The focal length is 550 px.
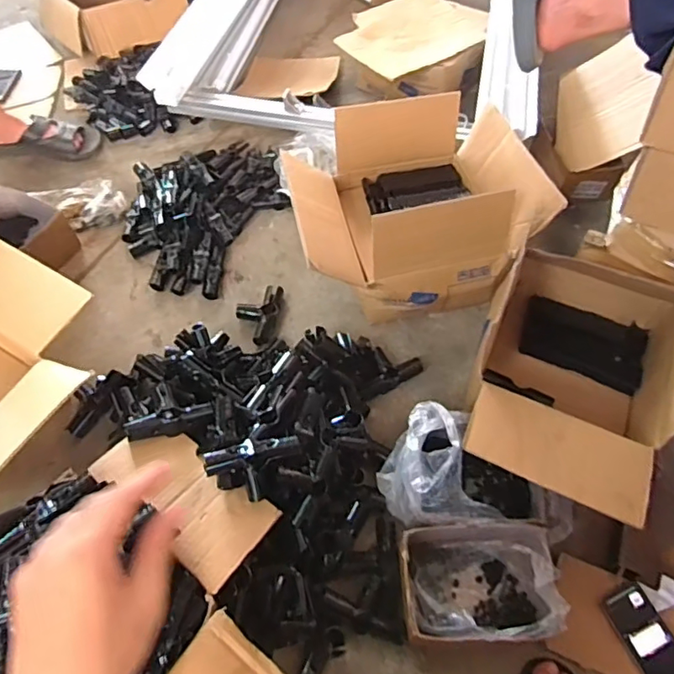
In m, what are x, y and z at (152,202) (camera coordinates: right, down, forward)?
(-0.419, -0.306, 1.242)

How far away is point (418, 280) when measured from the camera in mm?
1028

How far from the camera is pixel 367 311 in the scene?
110.0 cm

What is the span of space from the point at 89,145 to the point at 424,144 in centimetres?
86.0

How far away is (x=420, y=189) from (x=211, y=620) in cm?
92.3

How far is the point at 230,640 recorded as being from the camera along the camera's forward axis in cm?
68.4

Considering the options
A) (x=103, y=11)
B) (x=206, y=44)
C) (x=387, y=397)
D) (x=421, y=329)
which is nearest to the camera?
(x=387, y=397)

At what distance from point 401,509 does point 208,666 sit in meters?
0.341

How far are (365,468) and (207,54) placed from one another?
1.150 meters

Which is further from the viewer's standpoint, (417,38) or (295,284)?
(417,38)

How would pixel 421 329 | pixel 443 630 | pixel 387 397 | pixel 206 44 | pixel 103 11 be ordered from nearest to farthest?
pixel 443 630 < pixel 387 397 < pixel 421 329 < pixel 206 44 < pixel 103 11

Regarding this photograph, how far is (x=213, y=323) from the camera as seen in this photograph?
3.654 feet

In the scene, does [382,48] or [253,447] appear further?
[382,48]

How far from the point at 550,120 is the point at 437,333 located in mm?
676

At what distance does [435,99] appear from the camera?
113.0 cm

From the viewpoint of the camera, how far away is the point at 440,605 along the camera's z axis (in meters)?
0.769

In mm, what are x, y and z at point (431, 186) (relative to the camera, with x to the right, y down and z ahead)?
(210, -335, 1216)

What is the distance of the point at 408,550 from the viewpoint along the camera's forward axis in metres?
0.770

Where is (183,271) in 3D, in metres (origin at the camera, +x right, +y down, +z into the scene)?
(-0.321, -0.136, 1.145)

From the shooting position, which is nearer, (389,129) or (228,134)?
(389,129)

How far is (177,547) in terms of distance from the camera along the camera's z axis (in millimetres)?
728

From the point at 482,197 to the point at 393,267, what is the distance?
0.201 meters

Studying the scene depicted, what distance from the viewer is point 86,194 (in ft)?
4.262
